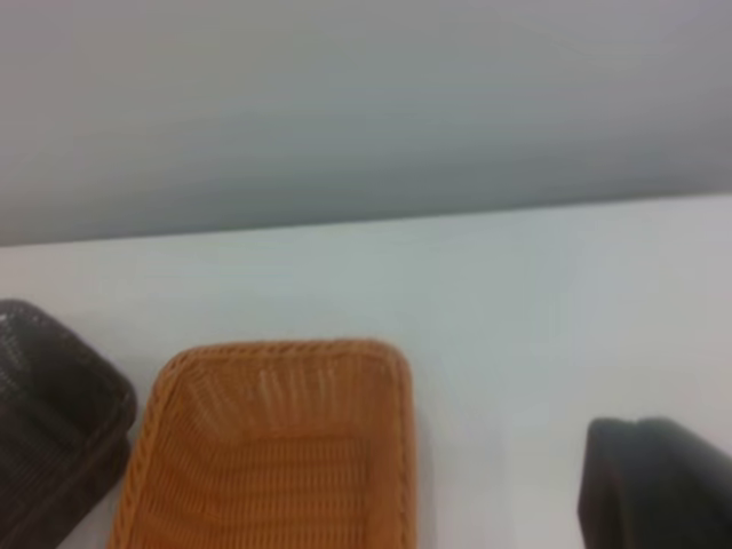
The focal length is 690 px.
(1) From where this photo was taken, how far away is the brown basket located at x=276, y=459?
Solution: about 575 mm
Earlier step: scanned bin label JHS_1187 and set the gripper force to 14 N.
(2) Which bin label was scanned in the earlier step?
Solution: JHS_1187
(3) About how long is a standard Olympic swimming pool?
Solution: A standard Olympic swimming pool is 50 metres long.
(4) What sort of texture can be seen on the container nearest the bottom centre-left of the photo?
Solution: A woven, wicker-like texture
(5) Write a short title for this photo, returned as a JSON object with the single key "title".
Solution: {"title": "Two Baskets on a White Surface"}
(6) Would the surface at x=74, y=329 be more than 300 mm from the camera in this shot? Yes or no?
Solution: yes
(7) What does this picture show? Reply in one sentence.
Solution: An orange-brown basket and a dark basket sit on a white surface in front of a plain pale grey wall, with a dark shape at the lower right.
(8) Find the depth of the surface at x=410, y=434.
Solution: about 500 mm
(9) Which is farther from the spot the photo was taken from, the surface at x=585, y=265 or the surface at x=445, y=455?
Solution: the surface at x=585, y=265
